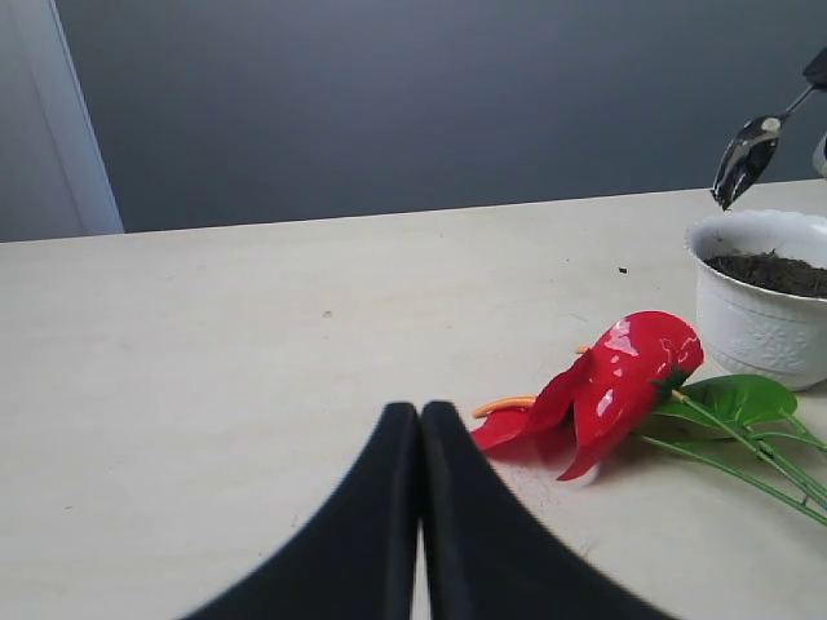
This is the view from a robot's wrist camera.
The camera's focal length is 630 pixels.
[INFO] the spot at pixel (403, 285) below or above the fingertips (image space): above
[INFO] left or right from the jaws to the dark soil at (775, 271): right
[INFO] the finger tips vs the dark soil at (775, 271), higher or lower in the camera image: lower
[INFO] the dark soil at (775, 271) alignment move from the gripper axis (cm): 25.7 right, 8.2 down
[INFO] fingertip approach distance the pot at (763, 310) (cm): 26.8
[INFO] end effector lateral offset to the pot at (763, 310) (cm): 21.8 right
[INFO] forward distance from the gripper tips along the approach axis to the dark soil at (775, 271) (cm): 32.9
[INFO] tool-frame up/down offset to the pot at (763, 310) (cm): 8.6 down
